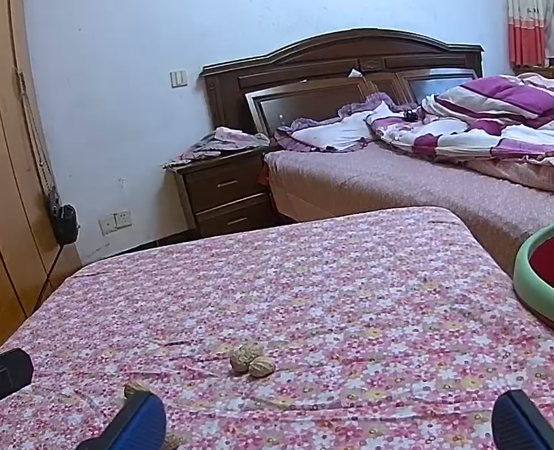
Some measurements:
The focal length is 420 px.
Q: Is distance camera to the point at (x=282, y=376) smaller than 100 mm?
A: no
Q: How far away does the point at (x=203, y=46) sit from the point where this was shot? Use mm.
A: 2140 mm from the camera.
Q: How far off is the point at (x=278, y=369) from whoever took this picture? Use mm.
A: I'd say 287 mm.
